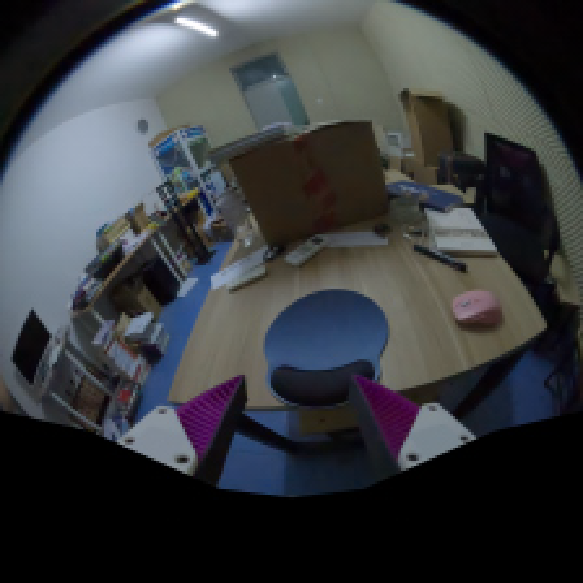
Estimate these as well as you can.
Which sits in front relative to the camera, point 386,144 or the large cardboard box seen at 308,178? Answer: the large cardboard box seen at 308,178
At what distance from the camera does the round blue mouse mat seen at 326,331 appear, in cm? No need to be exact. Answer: around 41 cm
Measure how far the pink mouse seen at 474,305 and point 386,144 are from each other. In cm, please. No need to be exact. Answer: around 338 cm
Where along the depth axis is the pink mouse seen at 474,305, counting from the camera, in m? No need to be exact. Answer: around 0.29 m
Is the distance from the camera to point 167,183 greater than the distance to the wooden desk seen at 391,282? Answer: yes
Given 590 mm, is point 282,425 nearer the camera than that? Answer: no
